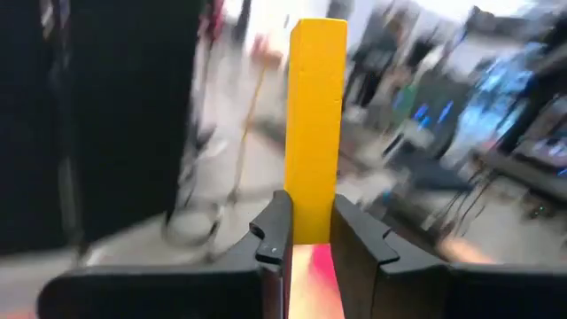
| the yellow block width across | 0.7in |
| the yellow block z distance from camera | 3.6in |
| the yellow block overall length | 2.9in |
